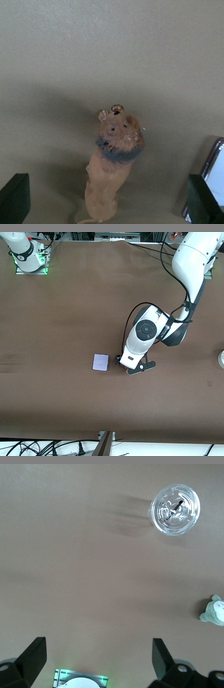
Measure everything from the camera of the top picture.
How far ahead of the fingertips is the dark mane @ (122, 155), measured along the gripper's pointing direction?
Roughly 1.8 cm ahead of the tips.
